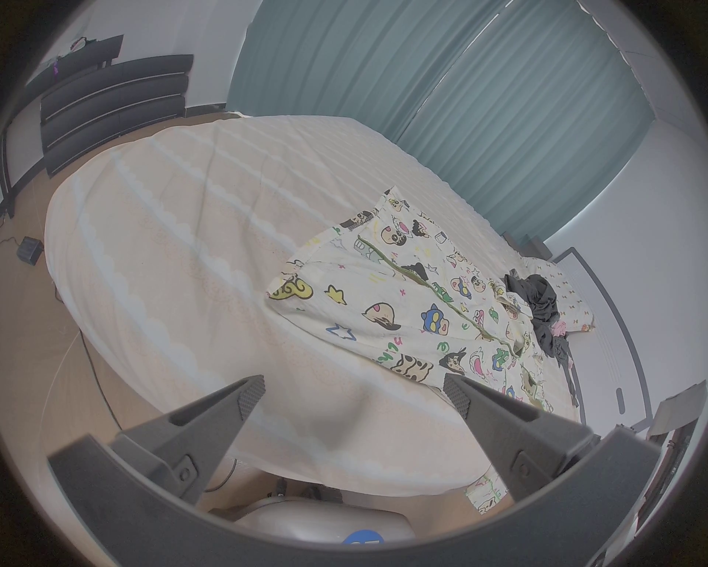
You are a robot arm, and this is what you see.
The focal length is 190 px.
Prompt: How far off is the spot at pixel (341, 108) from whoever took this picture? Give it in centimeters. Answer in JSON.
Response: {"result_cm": 115.9}

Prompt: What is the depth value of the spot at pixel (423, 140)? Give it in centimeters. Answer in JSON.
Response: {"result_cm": 117.7}

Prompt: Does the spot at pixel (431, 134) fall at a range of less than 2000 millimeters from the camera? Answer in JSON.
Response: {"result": true}

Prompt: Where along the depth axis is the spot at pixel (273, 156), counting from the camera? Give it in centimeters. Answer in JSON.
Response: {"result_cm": 30.0}

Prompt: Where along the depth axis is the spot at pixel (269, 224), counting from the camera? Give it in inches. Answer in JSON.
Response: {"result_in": 8.1}

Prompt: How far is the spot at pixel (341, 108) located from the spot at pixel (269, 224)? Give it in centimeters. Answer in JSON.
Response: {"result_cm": 159.9}

